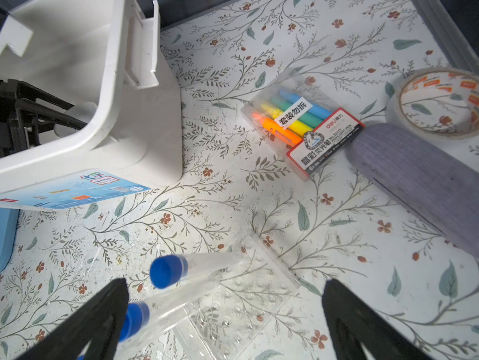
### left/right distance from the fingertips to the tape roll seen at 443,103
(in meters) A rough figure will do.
0.27 m to the right

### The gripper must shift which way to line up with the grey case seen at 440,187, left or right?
right

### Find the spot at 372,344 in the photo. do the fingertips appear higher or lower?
higher

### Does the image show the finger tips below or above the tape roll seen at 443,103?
below

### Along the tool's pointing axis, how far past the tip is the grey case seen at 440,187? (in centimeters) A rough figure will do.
about 10 cm

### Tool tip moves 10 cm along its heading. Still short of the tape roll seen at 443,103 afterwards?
yes

